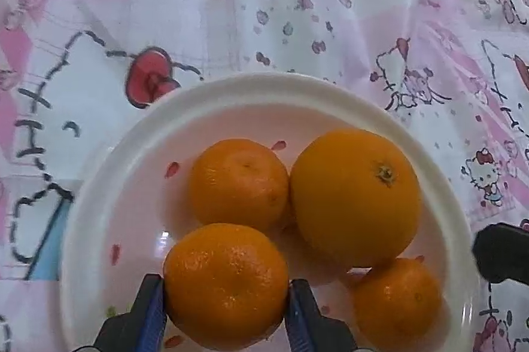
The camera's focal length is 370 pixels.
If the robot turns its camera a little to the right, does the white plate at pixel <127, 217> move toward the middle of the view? no
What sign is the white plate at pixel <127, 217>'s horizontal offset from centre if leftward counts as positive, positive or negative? positive
